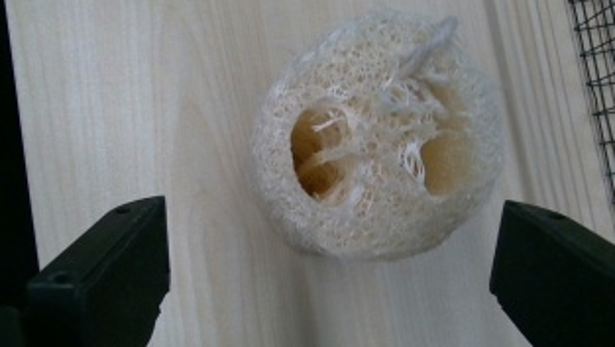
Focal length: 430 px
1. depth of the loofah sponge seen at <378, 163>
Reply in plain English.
Estimated at 109 mm.
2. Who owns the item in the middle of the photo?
Can't tell from the photo.
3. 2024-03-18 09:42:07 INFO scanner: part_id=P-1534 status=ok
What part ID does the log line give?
The part ID in the log line is P-1534.
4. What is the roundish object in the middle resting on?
A light wood-grain surface
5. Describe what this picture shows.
A pale, fibrous loofah sponge with holes in its end sits on a light wood-grain surface between two black gripper fingers, with some black wire mesh at the right edge.
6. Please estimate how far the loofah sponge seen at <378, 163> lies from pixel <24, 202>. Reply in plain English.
roughly 247 mm
